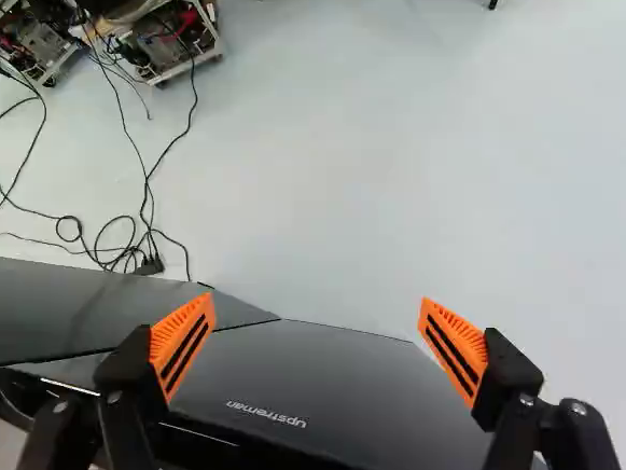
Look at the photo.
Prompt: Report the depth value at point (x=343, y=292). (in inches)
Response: Its depth is about 37.3 in.

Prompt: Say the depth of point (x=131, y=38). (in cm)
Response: I'd estimate 122.0 cm.

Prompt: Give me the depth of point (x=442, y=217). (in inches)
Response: Close to 36.9 in.

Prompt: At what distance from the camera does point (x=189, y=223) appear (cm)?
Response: 117.2 cm, roughly.

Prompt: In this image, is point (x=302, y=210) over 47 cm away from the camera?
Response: yes

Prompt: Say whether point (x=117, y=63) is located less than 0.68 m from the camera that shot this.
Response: no

